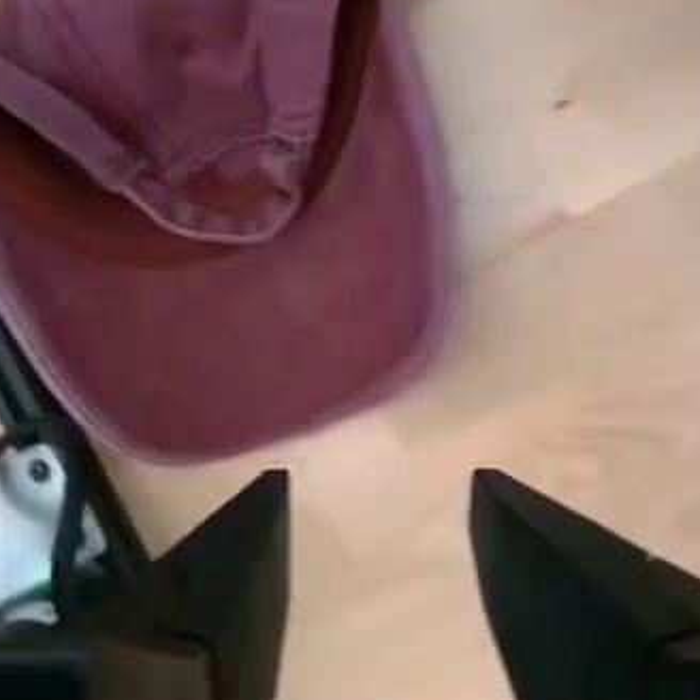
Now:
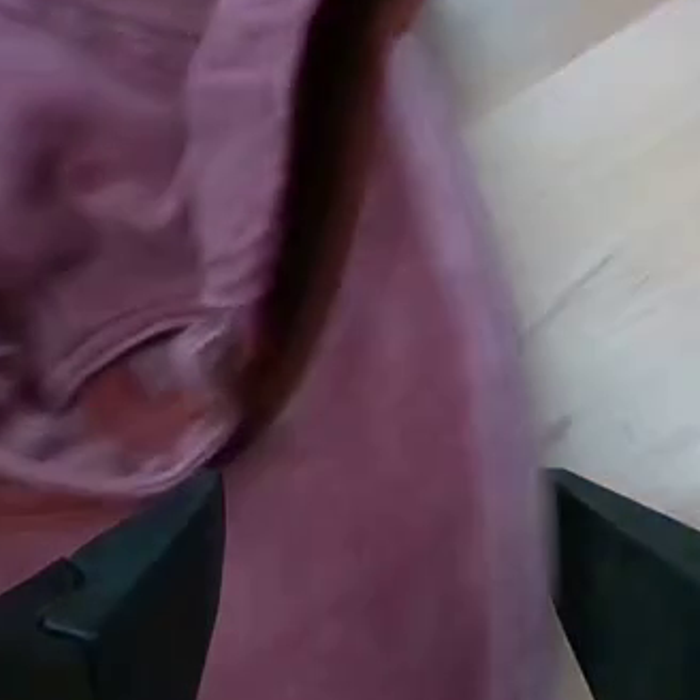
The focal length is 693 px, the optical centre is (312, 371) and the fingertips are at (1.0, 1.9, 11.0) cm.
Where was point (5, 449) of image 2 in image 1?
[180, 225]
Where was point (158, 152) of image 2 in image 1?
[230, 29]
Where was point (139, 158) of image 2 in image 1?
[219, 35]
